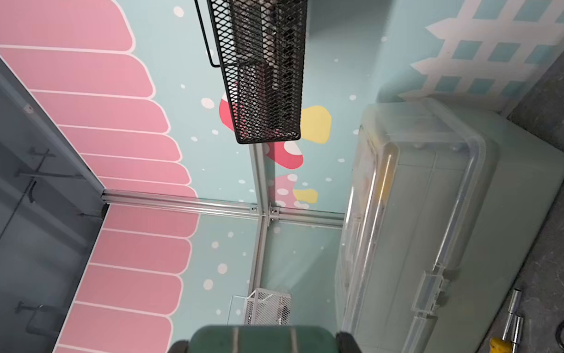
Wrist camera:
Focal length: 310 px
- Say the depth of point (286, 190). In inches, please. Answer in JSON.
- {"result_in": 34.5}
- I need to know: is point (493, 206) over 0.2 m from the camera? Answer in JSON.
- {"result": true}
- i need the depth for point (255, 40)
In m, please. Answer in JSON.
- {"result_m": 0.296}
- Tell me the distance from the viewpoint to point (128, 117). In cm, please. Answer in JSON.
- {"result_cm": 69.7}
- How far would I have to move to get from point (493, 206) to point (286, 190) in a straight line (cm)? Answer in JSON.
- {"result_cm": 53.6}
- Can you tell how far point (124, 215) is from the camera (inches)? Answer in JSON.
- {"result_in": 38.3}
